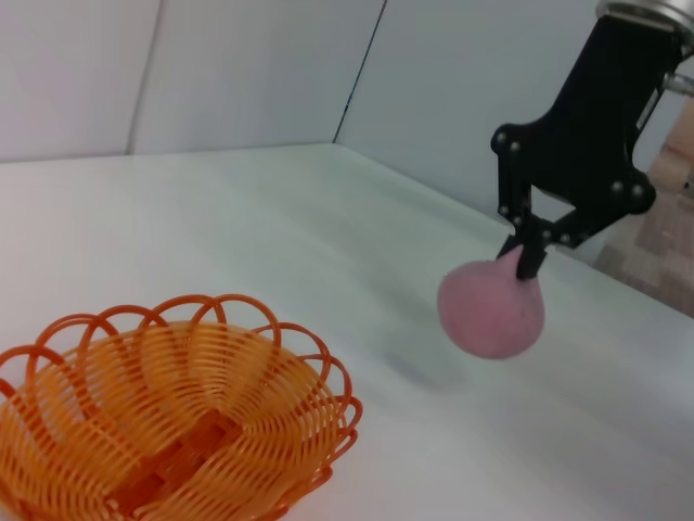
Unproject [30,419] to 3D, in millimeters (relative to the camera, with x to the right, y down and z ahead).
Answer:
(-115, 58, 249)

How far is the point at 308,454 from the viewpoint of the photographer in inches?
11.67

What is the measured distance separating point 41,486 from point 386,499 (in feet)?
0.504

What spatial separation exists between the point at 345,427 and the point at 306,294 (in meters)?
0.181

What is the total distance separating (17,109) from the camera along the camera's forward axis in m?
0.482

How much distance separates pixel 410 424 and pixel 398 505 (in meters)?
0.066

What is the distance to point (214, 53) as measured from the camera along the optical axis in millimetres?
627

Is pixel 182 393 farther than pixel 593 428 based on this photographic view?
No

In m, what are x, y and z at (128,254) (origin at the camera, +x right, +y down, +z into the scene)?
(-0.139, -0.006, 0.438)

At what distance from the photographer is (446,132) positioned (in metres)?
0.863

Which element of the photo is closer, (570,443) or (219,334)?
(219,334)

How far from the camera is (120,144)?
0.583m

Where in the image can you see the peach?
[490,307]

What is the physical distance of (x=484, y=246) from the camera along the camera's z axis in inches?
28.91

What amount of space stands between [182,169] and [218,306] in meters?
0.311

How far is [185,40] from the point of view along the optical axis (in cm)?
58.7

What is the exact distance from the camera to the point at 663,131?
0.770 meters

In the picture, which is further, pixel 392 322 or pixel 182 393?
pixel 392 322

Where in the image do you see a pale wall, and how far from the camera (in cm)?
[272, 65], 71.2 cm
